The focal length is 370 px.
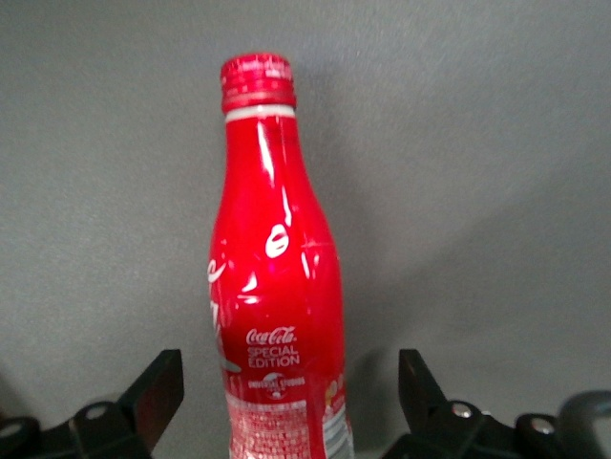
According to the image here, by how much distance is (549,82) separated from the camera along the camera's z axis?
0.158 meters

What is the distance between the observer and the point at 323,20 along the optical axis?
0.514 feet

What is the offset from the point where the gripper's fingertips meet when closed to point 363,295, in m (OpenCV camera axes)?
(0.034, -0.024, 0.014)

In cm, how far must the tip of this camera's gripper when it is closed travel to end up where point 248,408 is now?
3.6

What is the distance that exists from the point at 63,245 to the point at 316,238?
0.413 feet

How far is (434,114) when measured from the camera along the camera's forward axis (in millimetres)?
160

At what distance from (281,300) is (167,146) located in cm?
9.4

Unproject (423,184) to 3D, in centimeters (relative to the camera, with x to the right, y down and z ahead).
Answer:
(5.0, -2.0, 16.3)

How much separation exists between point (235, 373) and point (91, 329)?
0.094 meters

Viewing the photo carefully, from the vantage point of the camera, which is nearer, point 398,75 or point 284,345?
point 284,345

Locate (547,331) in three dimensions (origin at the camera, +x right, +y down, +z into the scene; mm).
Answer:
(110, 47, 169)

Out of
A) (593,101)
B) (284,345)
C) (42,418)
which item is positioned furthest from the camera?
(42,418)

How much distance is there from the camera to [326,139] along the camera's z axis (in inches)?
6.39

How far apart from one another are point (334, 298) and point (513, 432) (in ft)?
0.201

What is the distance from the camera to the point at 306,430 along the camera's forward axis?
0.122 meters

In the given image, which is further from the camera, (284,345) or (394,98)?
(394,98)

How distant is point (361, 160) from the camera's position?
0.163 meters

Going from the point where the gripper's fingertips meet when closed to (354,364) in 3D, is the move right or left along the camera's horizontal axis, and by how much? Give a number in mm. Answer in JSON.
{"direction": "right", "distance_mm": 31}

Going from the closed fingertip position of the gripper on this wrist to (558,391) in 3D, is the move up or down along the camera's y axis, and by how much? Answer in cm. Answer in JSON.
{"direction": "down", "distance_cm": 2.3}

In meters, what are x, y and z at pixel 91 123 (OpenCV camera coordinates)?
(-0.098, -0.047, 0.163)

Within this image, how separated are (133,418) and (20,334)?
0.109m

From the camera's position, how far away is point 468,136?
0.161 m

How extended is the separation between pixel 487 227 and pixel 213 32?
148 millimetres

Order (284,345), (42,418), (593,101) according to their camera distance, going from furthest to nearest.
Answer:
1. (42,418)
2. (593,101)
3. (284,345)

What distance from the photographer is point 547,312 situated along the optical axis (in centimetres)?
16.8

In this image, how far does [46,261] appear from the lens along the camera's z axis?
0.170 metres
